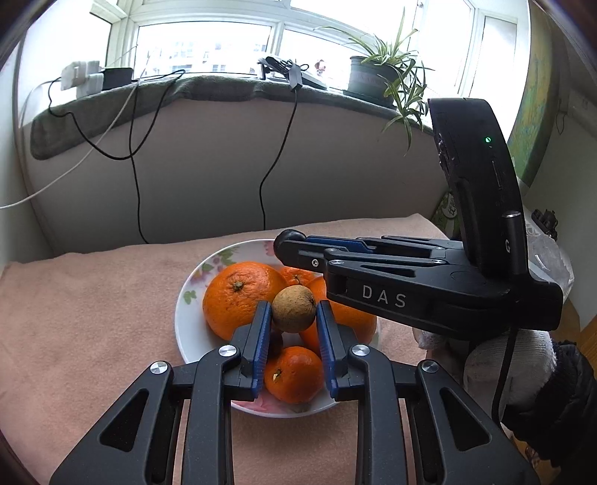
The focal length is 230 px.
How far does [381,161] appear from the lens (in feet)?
1.62

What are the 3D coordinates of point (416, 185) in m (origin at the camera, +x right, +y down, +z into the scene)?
(0.378, -0.190, 0.614)

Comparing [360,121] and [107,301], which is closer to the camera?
[107,301]

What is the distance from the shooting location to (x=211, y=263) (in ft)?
0.69

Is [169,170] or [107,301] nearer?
[107,301]

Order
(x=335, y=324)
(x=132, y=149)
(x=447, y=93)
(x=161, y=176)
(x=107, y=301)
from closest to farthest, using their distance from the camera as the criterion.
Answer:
(x=335, y=324), (x=107, y=301), (x=132, y=149), (x=161, y=176), (x=447, y=93)

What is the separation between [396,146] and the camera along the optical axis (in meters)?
0.48

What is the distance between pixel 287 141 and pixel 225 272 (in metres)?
0.29

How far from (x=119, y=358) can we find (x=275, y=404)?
0.468 feet

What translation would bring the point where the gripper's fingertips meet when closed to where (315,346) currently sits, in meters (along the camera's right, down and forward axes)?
(0.015, 0.034, 0.019)

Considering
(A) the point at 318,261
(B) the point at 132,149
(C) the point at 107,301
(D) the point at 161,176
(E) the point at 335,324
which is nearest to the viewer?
(E) the point at 335,324

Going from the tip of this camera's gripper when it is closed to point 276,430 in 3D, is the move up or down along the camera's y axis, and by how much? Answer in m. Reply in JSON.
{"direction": "down", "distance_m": 0.105}

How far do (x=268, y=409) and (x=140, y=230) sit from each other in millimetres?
383

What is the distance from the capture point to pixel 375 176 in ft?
1.70

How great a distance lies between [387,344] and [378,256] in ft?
0.49

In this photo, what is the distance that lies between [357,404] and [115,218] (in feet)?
1.48

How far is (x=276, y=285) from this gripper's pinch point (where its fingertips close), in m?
0.04

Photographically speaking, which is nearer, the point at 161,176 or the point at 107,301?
the point at 107,301

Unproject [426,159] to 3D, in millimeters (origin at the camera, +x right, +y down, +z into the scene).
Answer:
(387, -258, 552)

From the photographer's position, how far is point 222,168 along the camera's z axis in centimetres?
35.8

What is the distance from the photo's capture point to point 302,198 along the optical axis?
471mm

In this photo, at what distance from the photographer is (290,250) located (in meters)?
0.16

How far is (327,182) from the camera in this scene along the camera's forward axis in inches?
18.55

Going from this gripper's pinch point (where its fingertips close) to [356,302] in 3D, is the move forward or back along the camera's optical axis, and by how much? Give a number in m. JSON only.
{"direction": "back", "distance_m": 0.035}

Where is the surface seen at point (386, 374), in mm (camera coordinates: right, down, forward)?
(31, 42, 63)

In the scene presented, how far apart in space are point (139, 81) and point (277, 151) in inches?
10.82

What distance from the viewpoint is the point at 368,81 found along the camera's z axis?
0.41 metres
